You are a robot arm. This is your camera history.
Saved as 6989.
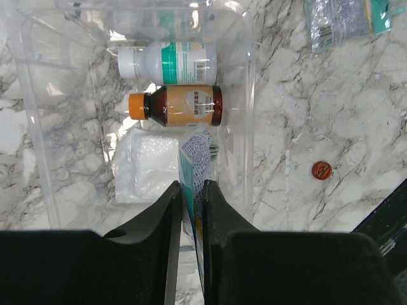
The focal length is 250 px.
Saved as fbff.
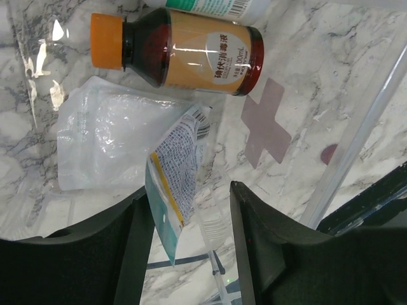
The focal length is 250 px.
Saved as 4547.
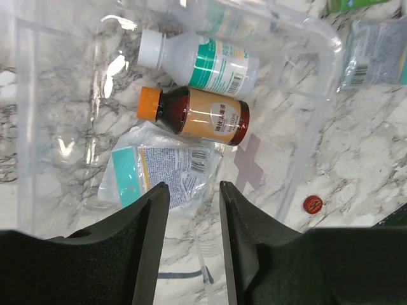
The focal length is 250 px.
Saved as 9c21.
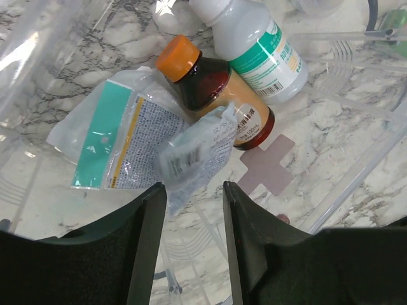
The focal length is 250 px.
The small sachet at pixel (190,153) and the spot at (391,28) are 0.266 m apart.
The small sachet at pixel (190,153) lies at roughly 0.159 m from the camera.
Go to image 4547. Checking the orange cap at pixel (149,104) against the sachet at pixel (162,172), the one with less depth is the orange cap.
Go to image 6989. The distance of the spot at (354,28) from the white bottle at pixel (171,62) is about 0.219 m.
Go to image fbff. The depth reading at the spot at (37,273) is 0.046 m.
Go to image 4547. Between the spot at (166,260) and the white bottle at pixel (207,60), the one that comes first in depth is the white bottle at pixel (207,60).
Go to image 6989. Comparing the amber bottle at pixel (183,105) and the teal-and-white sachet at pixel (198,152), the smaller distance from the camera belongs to the teal-and-white sachet.
